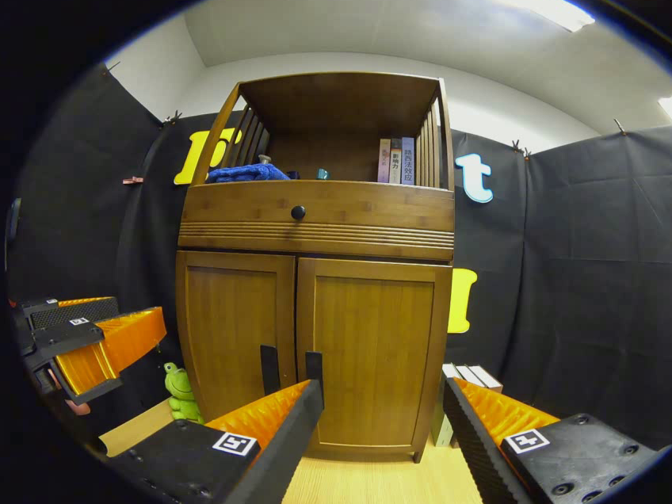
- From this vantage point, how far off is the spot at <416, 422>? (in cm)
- 39.8cm
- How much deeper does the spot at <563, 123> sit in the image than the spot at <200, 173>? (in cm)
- 56.9cm
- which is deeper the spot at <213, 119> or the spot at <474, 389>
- the spot at <213, 119>
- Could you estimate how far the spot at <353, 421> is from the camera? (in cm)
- 41.6cm
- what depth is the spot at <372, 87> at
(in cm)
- 57.7cm
